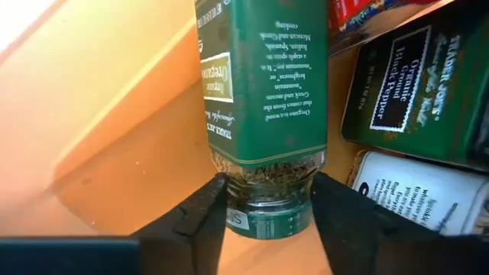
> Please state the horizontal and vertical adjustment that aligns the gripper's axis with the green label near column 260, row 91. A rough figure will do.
left by 6 millimeters / up by 43 millimeters
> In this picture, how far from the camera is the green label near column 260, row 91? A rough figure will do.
80 millimeters
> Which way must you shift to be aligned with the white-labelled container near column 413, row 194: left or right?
right
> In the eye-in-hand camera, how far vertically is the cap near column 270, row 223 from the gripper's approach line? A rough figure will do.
down by 7 millimeters
